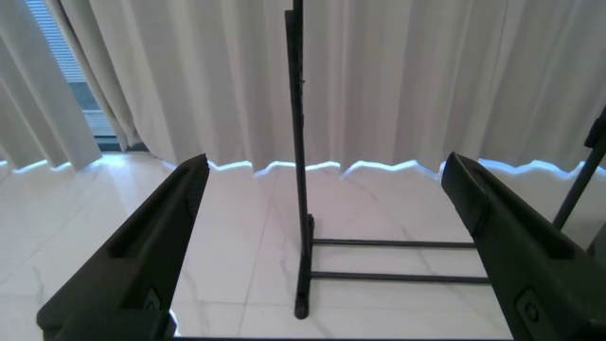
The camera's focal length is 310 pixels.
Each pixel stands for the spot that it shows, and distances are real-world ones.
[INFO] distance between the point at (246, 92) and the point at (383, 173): 0.73 m.
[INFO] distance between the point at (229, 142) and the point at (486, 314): 1.20 m.
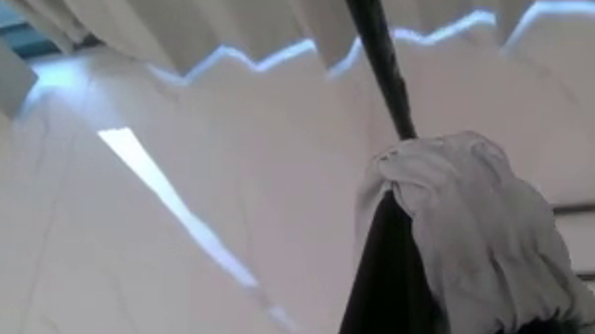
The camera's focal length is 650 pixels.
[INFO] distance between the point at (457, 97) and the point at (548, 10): 0.31 m.
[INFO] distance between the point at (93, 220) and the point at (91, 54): 0.55 m.
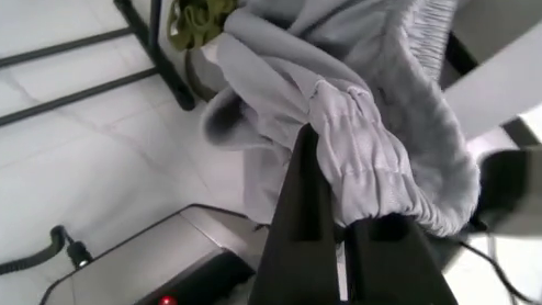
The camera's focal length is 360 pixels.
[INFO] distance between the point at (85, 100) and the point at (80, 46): 0.16 m.
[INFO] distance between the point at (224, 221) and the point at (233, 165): 0.35 m.
